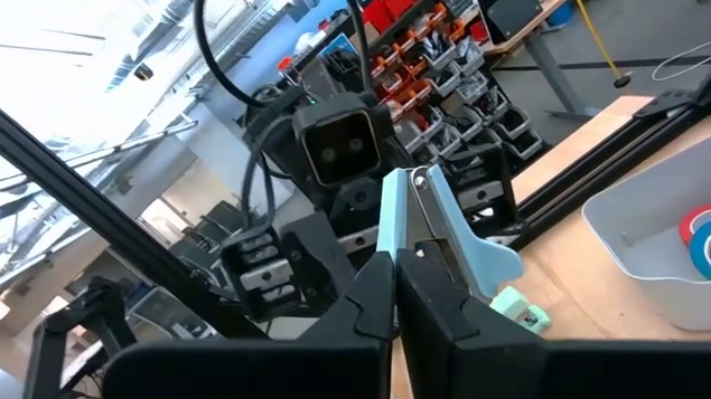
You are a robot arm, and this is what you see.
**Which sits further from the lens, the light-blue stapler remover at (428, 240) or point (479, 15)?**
Point (479, 15).

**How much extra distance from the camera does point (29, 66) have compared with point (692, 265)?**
293 cm.

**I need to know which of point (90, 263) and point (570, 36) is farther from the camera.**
Point (90, 263).

